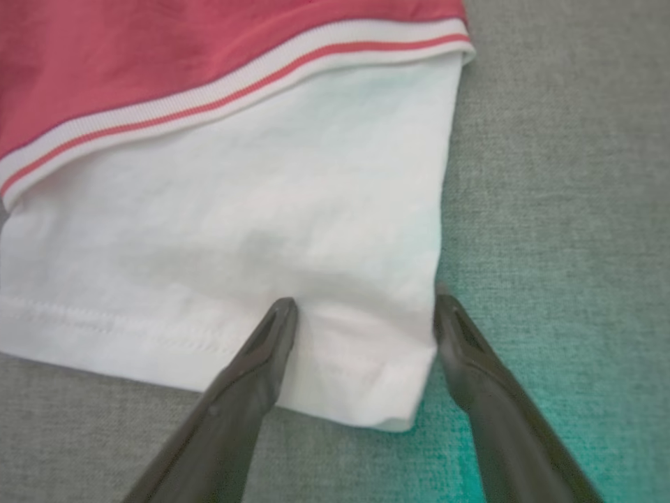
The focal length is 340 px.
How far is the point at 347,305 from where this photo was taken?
0.10m

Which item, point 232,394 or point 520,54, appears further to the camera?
point 520,54

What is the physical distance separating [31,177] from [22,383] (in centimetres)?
6.5

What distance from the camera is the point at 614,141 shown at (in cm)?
10.2

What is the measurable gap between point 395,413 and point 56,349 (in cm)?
10.4

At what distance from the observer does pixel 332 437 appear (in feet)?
0.29

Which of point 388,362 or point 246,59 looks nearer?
point 388,362

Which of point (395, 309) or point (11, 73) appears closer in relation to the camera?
point (395, 309)

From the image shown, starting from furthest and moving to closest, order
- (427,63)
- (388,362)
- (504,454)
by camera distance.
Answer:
1. (427,63)
2. (388,362)
3. (504,454)

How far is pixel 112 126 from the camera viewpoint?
0.12 m

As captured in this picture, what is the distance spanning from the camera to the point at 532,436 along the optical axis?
0.189 ft

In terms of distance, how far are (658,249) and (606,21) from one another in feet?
0.29

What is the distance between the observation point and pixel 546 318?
0.09 m

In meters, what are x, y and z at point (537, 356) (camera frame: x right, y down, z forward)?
(0.054, 0.028, 0.087)

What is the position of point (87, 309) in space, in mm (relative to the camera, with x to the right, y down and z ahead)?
(-75, 18, 108)

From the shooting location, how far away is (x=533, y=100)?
0.11 meters

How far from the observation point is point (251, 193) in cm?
10.8

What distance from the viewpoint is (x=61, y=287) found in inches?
4.31

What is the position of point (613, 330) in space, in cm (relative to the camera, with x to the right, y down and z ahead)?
(7.5, 2.1, 8.5)

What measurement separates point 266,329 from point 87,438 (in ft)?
0.22

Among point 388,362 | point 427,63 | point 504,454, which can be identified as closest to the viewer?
point 504,454

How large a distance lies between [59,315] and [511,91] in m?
0.16

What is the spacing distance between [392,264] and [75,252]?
0.323 feet
